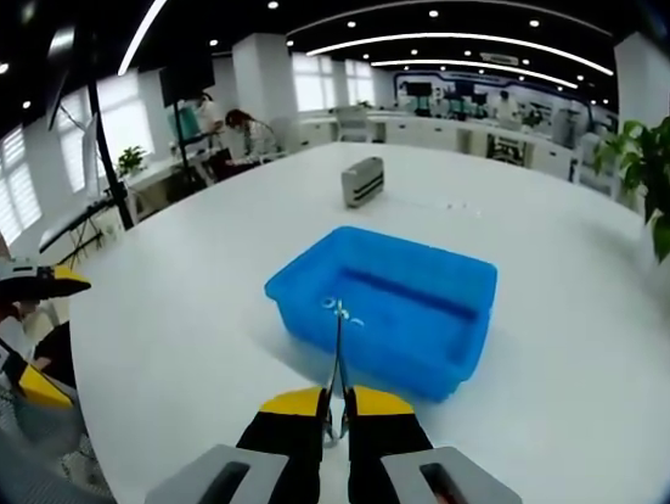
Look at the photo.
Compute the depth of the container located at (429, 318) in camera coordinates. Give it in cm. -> Somewhere near 22.3cm.
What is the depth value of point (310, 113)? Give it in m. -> Close to 5.079m.
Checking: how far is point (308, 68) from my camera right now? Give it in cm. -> It's 465.6cm away.
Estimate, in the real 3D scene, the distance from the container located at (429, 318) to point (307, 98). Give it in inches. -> Straight line: 231.1in.
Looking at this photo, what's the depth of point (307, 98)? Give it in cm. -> Looks like 491.8cm.
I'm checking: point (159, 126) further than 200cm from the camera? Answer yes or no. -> Yes
